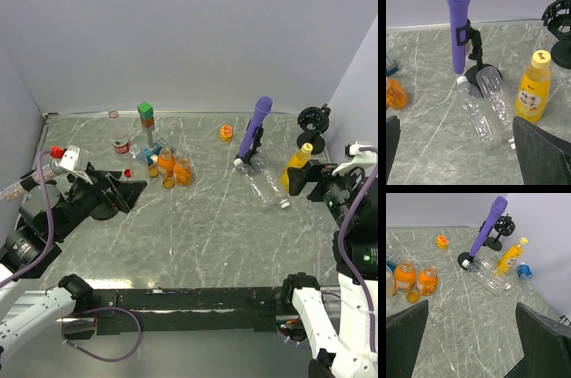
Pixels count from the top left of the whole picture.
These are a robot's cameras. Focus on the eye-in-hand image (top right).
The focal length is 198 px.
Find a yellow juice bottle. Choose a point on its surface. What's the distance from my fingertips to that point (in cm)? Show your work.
Where the fingertips would meet: at (455, 119), depth ≈ 14.9 cm
Yellow juice bottle: at (532, 93), depth ≈ 38.6 cm
Forward = object depth − fingertip depth = 38.6 − 14.9 = 23.7 cm
Right of the fingertips ≈ 14.2 cm
Down from the fingertips ≈ -2.1 cm
Total distance = √(forward² + right² + down²) = √(23.7² + 14.2² + (-2.1)²) = 27.7 cm
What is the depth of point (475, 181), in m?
0.454
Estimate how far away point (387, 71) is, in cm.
65.5
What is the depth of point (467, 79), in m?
0.561
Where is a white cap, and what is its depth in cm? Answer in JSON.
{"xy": [462, 79], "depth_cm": 54.8}
